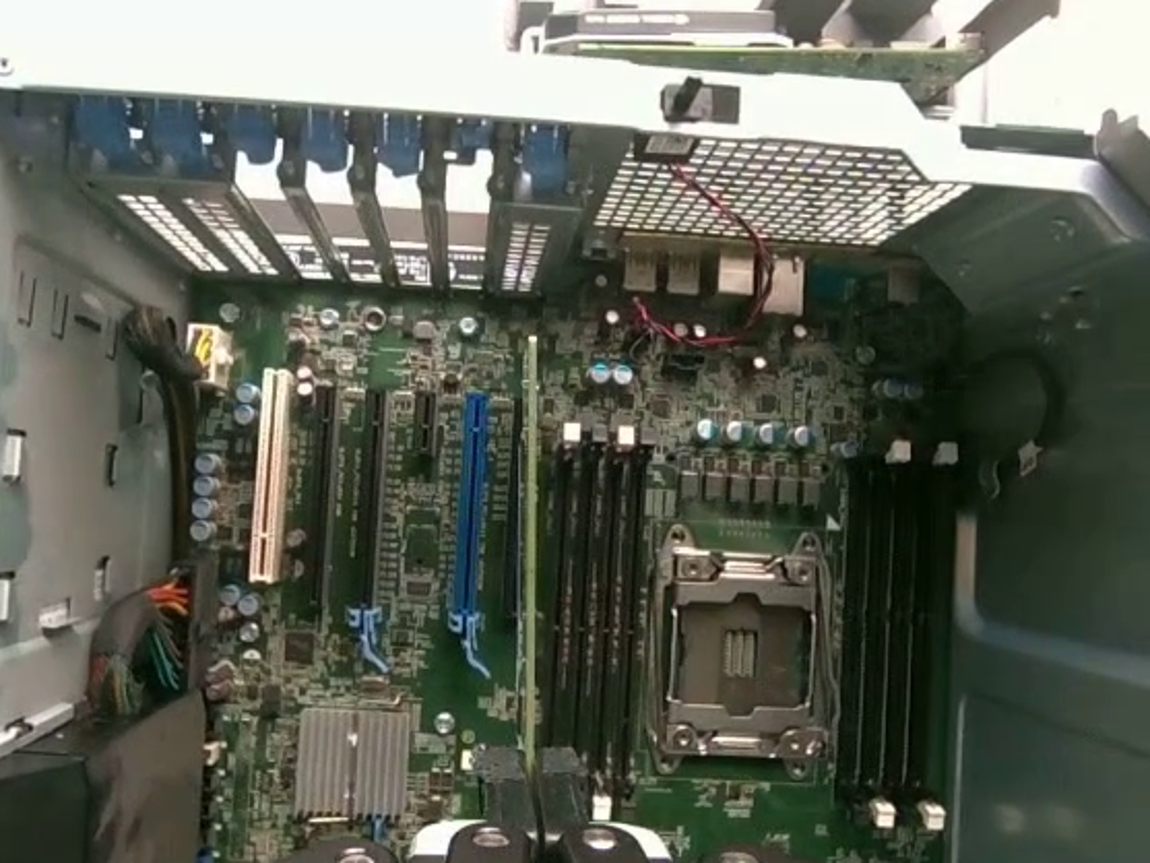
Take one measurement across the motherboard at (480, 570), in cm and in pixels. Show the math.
Actual size ≈ 30.3 cm
Opposite edges: (219, 563), (943, 584)
Apparent size = √((943 - 219)² + (584 - 563)²) = 724 px
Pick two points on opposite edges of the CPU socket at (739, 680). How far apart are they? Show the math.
Actual size ≈ 8.3 cm
Opposite edges: (734, 553), (743, 755)
Apparent size = √((743 - 734)² + (755 - 553)²) = 202 px
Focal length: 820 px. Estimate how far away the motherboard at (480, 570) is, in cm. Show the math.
Distance = focal length × actual size / apparent size = 820 × 30.3 / 724 = 34.3 cm
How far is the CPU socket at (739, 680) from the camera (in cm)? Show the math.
Distance = focal length × actual size / apparent size = 820 × 8.3 / 202 = 33.7 cm
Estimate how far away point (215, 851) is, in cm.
33.0
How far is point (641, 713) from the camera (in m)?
0.336
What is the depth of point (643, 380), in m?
0.343
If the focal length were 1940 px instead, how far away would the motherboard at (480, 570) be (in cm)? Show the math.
Distance = focal length × actual size / apparent size = 1940 × 30.3 / 724 = 81.2 cm
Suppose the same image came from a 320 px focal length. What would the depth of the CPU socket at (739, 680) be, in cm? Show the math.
Distance = focal length × actual size / apparent size = 320 × 8.3 / 202 = 13.1 cm
